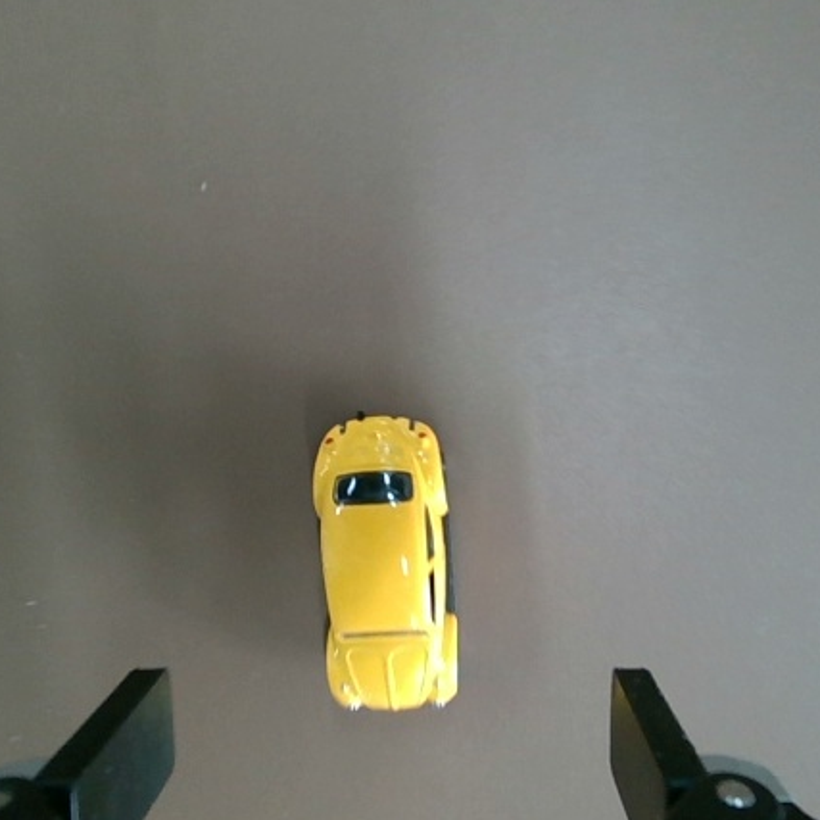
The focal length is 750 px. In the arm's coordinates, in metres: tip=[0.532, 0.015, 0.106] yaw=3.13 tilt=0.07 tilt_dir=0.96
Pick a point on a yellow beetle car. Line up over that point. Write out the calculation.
Yellow beetle car: at (381, 484)
Where the gripper would land: (417, 560)
Error right in the image ≈ -0.011 m
Error up in the image ≈ 0.024 m
Image right, in the arm's axes = (cos(yaw), sin(yaw)) = (cos(3.13), sin(3.13)) = (-1.000, 0.012)
Image up, in the arm's axes = (-sin(yaw), cos(yaw)) = (-0.012, -1.000)
Move = error right × image right + error up × image up = -0.011 × (-1.000, 0.012) + 0.024 × (-0.012, -1.000) = (0.011, -0.024) m
New position = tip + move = (0.532, 0.015) + (0.011, -0.024) = (0.543, -0.009) m
Length of the move = √(0.011² + (-0.024)²) = 0.026 m
Lined up to begin with (within 0.02 m)? 0.026 ≥ 0.02, so no
